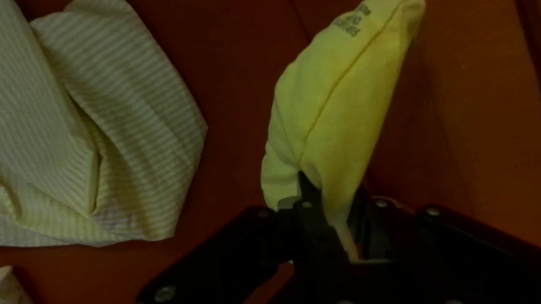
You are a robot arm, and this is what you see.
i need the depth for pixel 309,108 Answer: About 13.7 cm
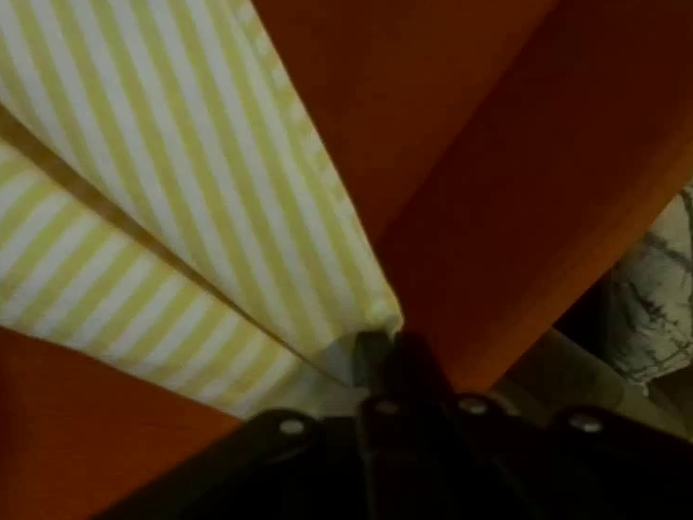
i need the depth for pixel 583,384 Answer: About 128.9 cm
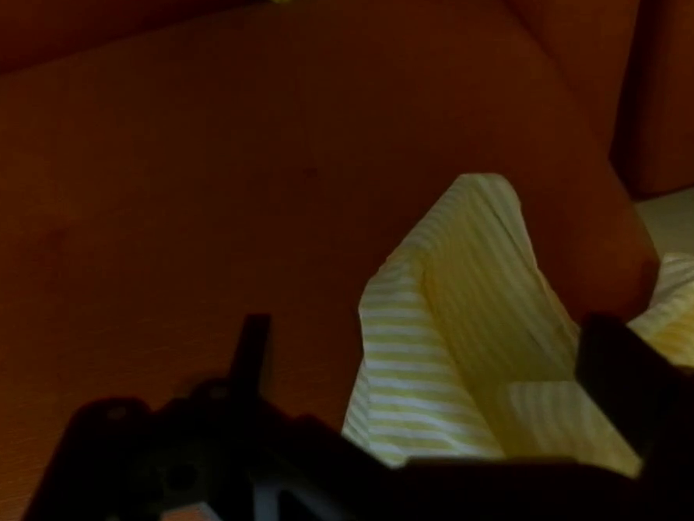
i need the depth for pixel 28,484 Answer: About 32.2 cm
